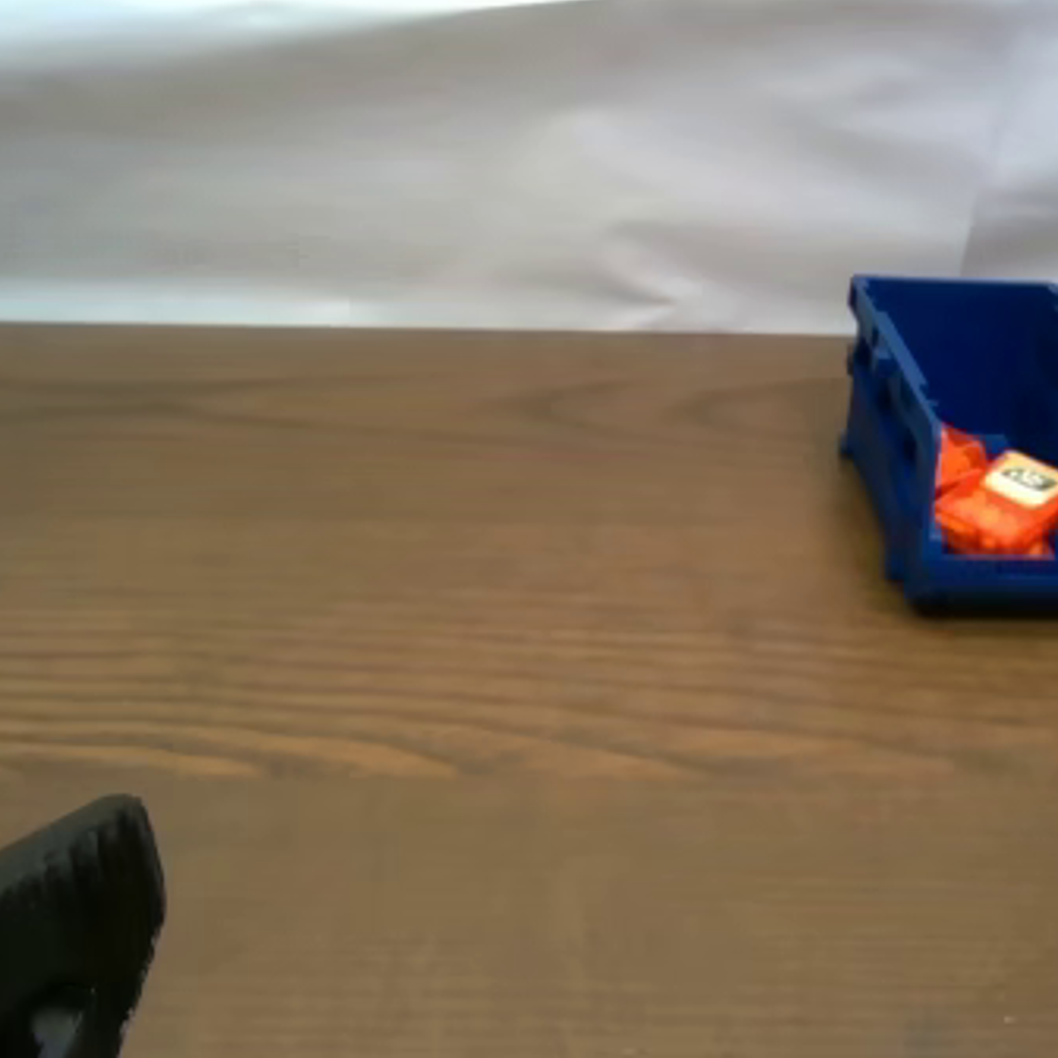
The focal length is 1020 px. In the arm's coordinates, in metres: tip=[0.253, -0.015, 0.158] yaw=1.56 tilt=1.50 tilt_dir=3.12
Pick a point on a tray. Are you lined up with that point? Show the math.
Tray: pixel (1028, 580)
Going straight down, the gripper lands: below the image
Gap right in the image ≈ 0.137 m
Gap up in the image ≈ 0.250 m
Image right, in the arm's axes = (cos(yaw), sin(yaw)) = (cos(1.56), sin(1.56)) = (0.011, 1.000)
Image up, in the arm's axes = (-sin(yaw), cos(yaw)) = (-1.000, 0.011)
Move = gap right × image right + gap up × image up = 0.137 × (0.011, 1.000) + 0.250 × (-1.000, 0.011) = (-0.248, 0.140) m
Target = tip + move = (0.253, -0.015) + (-0.248, 0.140) = (0.005, 0.125) m
Length of the move = √((-0.248)² + 0.140²) = 0.285 m
Lined up (within 0.02 m)? 0.285 ≥ 0.02, so no
